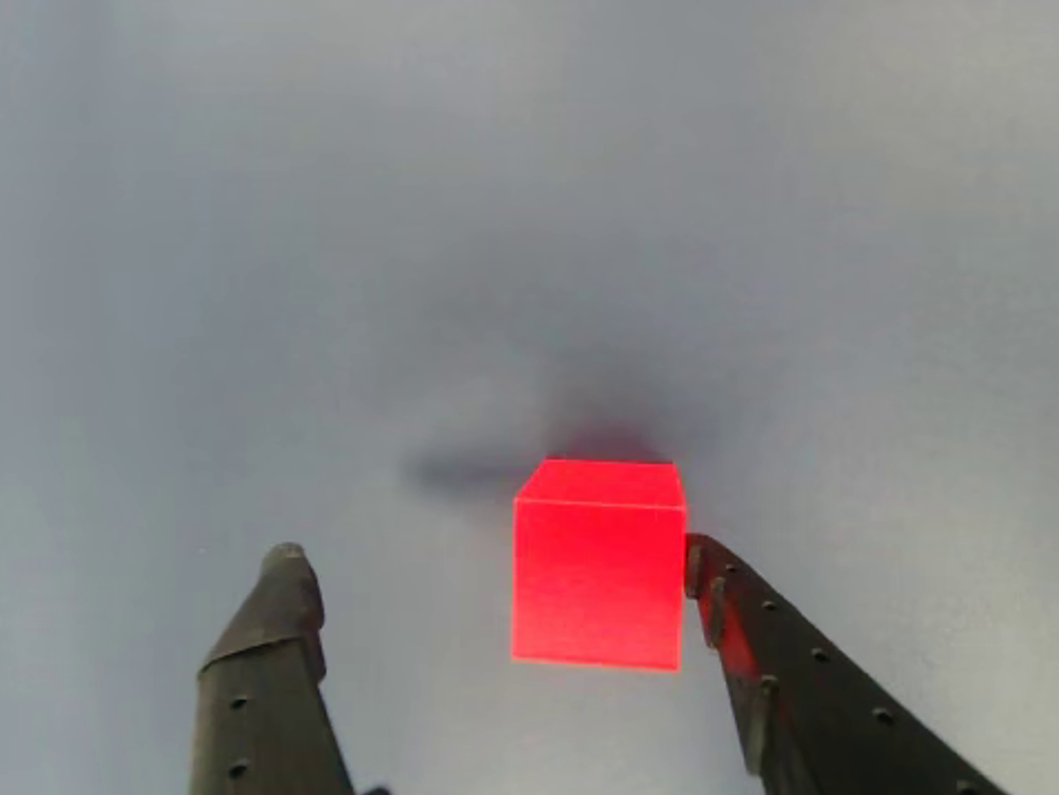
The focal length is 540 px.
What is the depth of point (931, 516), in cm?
15.1
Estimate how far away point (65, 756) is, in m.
0.162
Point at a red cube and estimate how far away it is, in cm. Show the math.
Location: (598, 569)
Opposite edges: (514, 562), (685, 567)
Apparent span = √((685 − 514)² + (567 − 562)²) = 171 px
Actual span ≈ 3.6 cm
Distance = focal length × actual span ÷ apparent span = 540 × 3.6 ÷ 171 = 11.4 cm
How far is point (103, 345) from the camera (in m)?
0.150
